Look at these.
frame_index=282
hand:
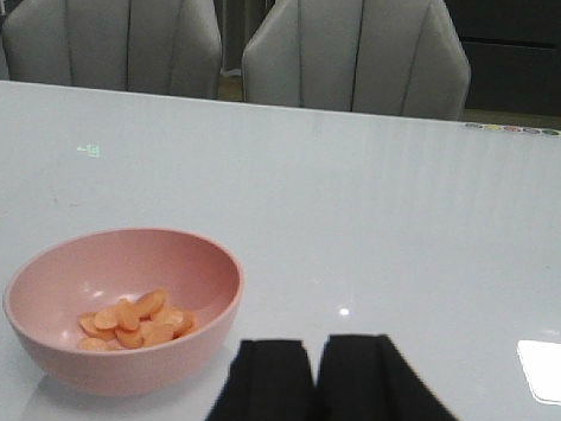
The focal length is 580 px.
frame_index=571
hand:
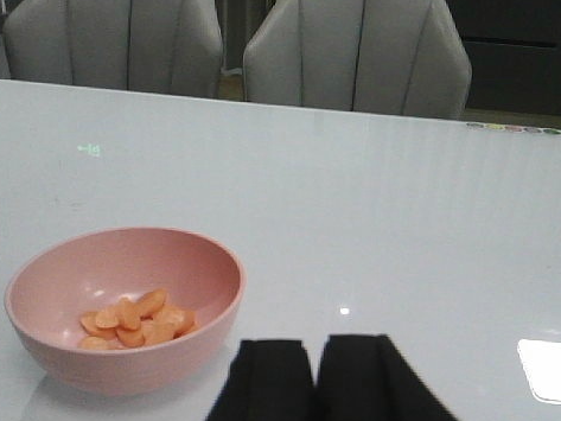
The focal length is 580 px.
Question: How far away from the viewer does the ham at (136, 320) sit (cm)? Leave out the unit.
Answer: 39.6

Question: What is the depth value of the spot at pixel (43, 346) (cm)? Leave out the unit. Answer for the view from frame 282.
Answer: 30.5

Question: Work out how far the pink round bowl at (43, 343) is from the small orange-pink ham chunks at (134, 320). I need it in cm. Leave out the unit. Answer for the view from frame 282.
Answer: 9.6

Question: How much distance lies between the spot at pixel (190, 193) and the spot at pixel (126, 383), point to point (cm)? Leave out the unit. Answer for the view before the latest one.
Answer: 31.7

